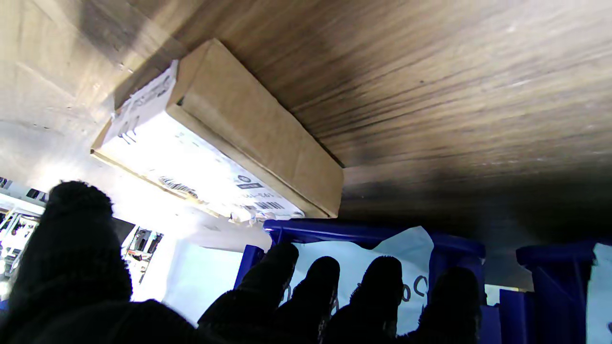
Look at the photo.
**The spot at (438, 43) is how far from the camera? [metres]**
Roughly 0.078 m

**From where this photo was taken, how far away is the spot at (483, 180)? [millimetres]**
Roughly 136 mm

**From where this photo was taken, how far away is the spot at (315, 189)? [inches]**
Roughly 5.2 in

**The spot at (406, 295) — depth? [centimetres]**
Roughly 19.9 cm

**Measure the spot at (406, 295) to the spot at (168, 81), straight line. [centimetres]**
Roughly 21.0 cm

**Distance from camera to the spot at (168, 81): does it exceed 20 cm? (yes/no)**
No

